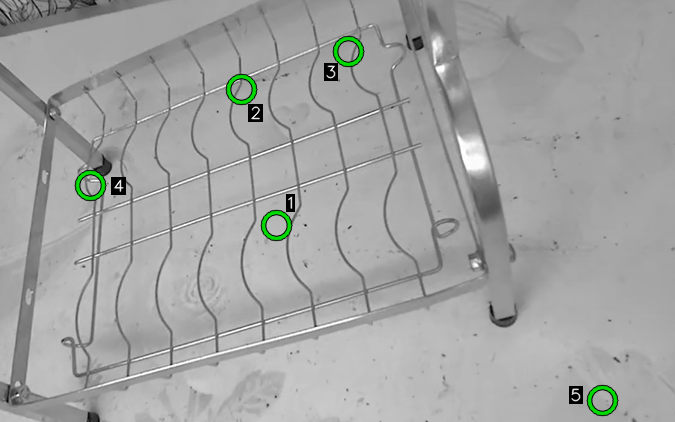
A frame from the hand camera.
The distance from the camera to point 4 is 19.5 inches.
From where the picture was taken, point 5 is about 12.6 inches away.
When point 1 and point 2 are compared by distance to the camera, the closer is point 1.
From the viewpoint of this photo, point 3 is 18.8 inches away.
